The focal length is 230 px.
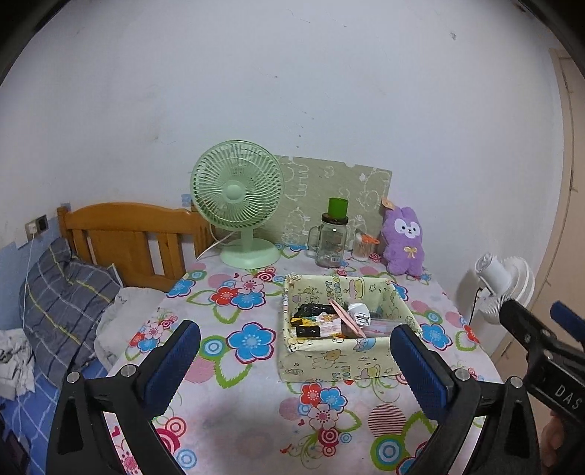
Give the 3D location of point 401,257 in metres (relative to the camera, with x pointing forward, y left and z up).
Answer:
(0.598, -0.310, -0.052)

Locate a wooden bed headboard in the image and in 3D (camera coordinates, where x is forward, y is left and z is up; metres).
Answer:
(132, 239), at (0.746, 0.633, 0.006)

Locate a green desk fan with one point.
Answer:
[238, 200]

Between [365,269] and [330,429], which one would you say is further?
[365,269]

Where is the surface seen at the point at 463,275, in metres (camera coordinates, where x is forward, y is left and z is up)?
(0.762, -0.728, -0.143)

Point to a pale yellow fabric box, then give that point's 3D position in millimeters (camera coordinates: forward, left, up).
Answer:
(340, 360), at (256, -61, -155)

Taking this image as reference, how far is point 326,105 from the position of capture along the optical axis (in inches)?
23.50

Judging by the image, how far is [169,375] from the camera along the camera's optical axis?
0.222 ft

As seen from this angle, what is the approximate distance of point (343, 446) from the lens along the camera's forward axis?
0.187 metres

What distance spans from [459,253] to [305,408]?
830 millimetres

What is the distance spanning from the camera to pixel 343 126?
618 mm

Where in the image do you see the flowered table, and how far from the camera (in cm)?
[254,425], 21.3 cm

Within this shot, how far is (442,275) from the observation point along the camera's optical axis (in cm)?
76.7

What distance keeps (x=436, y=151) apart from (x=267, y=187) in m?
0.576

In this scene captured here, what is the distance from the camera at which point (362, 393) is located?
0.265 metres

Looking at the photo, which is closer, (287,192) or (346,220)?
(346,220)

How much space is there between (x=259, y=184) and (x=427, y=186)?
558 millimetres

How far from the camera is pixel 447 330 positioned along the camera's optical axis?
15.25 inches

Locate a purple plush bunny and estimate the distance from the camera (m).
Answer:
[402,243], 0.607 m

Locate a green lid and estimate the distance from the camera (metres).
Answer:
[338, 209], 0.579 metres

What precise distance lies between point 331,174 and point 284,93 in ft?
0.959

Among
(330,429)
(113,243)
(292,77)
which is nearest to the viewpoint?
(330,429)

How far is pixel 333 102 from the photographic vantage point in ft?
1.942
